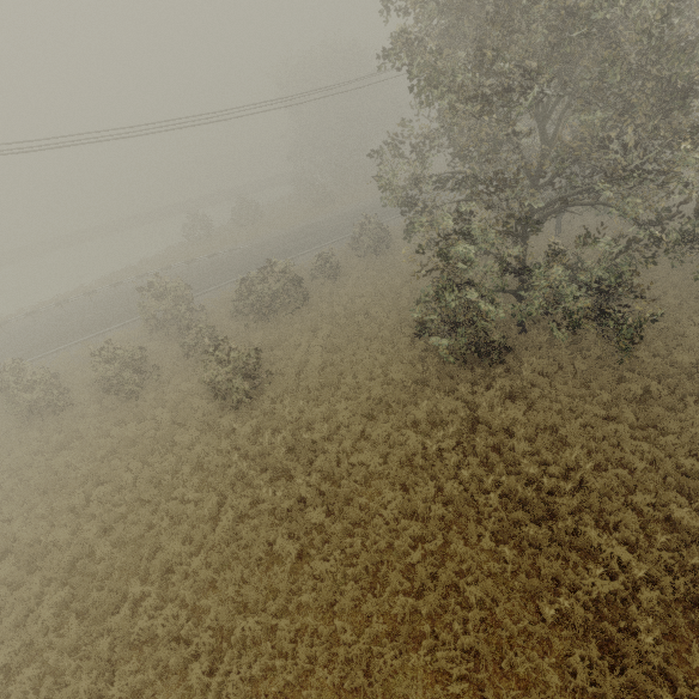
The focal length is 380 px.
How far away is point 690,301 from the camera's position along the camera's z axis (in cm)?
1731

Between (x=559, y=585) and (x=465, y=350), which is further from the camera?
(x=465, y=350)

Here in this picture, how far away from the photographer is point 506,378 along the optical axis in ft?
47.7

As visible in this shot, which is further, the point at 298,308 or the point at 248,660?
the point at 298,308

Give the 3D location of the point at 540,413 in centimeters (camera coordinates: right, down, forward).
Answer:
(651, 217, 1294)

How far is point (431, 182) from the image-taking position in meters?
15.6

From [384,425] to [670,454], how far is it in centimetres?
883

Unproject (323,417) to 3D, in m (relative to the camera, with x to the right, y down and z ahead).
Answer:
(-1.04, 2.75, 15.69)

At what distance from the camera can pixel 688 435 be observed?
36.6 feet

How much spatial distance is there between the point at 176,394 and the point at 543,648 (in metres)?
16.6

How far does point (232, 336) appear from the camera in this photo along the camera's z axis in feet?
73.2

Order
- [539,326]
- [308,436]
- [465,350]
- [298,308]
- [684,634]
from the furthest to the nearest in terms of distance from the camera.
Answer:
[298,308]
[539,326]
[465,350]
[308,436]
[684,634]

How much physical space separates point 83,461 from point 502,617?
1591cm

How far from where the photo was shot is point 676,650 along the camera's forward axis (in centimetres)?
791

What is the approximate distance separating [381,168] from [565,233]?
15.7m

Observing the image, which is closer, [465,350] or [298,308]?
[465,350]

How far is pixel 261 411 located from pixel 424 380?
23.4ft

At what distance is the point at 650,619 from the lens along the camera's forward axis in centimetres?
790

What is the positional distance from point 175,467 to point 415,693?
35.2 ft

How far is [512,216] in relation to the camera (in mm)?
12581

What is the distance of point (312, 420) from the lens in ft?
50.7

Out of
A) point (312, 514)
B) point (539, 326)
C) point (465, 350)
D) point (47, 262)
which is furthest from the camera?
point (47, 262)
